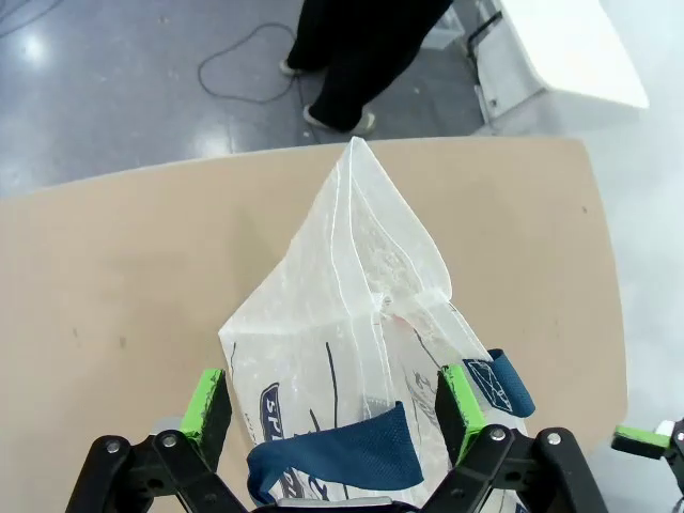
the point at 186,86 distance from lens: 130.1 cm
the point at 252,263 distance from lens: 43.1 cm
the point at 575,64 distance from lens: 66.9 cm
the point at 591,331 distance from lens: 56.8 cm
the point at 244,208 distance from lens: 43.6 cm
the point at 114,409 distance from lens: 35.6 cm
